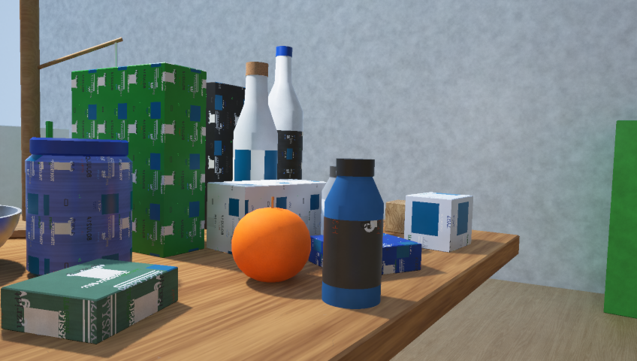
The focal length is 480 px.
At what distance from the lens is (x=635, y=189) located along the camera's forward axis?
7.713ft

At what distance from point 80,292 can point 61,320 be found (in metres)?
0.018

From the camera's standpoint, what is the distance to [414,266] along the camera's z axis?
0.476 m

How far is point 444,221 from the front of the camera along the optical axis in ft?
1.873

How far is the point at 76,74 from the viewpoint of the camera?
565mm

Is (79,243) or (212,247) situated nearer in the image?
(79,243)

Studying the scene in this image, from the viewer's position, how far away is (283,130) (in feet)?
2.768

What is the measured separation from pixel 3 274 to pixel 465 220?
49.9 cm

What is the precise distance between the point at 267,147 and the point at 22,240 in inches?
12.40

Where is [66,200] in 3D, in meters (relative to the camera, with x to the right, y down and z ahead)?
(-0.210, 0.017, 0.398)

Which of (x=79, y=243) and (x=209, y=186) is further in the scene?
(x=209, y=186)

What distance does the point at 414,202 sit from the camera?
1.949ft

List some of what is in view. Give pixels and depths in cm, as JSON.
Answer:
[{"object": "bottle", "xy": [353, 237], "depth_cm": 35.4}, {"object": "jar", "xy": [77, 203], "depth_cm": 40.1}, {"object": "box", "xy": [156, 146], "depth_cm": 49.9}]

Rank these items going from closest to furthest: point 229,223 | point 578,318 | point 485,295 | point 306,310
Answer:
point 306,310 < point 229,223 < point 578,318 < point 485,295

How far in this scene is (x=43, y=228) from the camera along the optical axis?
1.312ft

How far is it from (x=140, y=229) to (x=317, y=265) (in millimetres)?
197

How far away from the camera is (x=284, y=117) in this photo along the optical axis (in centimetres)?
84.2

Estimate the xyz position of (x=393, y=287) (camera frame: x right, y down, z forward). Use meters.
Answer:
(0.066, 0.093, 0.417)
